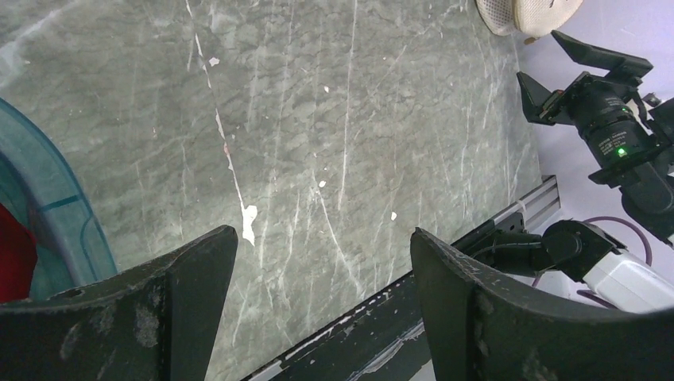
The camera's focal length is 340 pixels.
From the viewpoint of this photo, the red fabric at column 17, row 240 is 16.6cm away.
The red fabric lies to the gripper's left.
